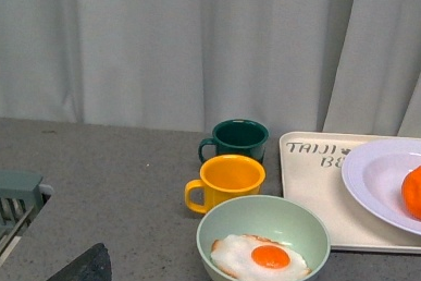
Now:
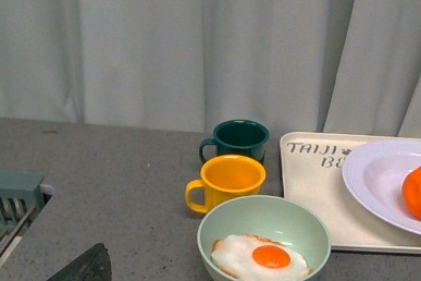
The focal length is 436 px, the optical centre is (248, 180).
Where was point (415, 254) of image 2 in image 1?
[414, 254]
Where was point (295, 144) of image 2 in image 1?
[294, 144]
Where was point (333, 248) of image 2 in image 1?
[332, 248]
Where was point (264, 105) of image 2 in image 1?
[264, 104]
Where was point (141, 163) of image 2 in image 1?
[141, 163]
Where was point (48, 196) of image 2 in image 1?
[47, 196]
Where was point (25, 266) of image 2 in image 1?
[24, 266]
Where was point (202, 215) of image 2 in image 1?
[202, 215]
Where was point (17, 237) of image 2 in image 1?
[17, 238]
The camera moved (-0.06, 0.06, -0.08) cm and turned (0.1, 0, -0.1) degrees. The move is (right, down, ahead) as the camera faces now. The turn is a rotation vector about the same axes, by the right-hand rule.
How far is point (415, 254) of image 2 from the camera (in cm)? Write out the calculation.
In image 1: (414, 254)
Lens distortion: small
With the camera's turn undone = (414, 254) rotated by (-0.1, 0, 0.1) degrees = (414, 255)
Parallax in x = 414 - 415 = -1 px, too small to triangulate
Depth by eye: about 51.1 cm
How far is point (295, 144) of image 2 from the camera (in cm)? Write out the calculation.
In image 1: (294, 144)
Lens distortion: small
With the camera's turn undone = (294, 144) rotated by (-0.1, 0, 0.1) degrees = (294, 145)
Parallax in x = 294 - 295 = -1 px, too small to triangulate
Depth by eye: about 70.5 cm
